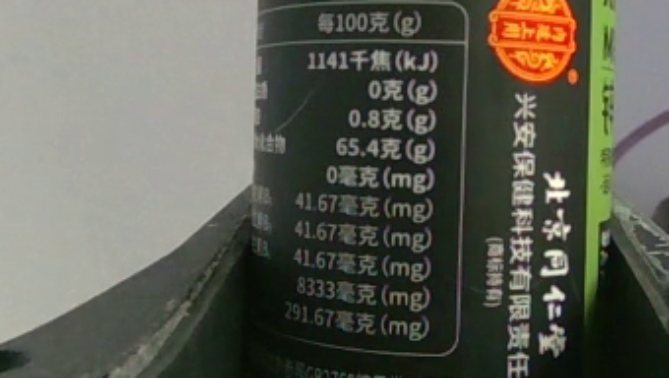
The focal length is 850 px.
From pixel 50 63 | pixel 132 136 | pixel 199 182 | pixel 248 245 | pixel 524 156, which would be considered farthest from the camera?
pixel 199 182

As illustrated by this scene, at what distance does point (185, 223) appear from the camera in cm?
82.6

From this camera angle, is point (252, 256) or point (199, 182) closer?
point (252, 256)

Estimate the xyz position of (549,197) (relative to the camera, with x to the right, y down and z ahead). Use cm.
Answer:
(2.6, 0.1, 9.8)

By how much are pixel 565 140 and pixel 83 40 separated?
67.3cm

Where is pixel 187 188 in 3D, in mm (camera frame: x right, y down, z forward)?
(-133, -3, 819)

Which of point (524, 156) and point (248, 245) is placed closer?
point (524, 156)

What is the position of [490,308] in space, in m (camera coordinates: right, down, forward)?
(0.018, 0.013, 0.097)

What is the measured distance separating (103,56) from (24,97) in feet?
0.237

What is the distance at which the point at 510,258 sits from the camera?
9.7 cm

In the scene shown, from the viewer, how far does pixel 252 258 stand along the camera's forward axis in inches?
4.50

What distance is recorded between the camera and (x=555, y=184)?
9.9cm

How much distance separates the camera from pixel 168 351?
88mm

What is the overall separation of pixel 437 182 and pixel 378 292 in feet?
0.046

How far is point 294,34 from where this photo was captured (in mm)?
103

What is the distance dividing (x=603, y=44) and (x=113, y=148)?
27.28 inches

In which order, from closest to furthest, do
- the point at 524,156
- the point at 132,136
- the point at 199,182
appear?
1. the point at 524,156
2. the point at 132,136
3. the point at 199,182

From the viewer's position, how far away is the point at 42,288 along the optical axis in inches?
29.33

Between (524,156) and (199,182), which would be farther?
(199,182)

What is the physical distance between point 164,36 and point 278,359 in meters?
0.694

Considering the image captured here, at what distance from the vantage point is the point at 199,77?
80.2 centimetres

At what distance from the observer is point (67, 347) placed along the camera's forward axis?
0.087 m

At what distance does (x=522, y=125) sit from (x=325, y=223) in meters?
0.025
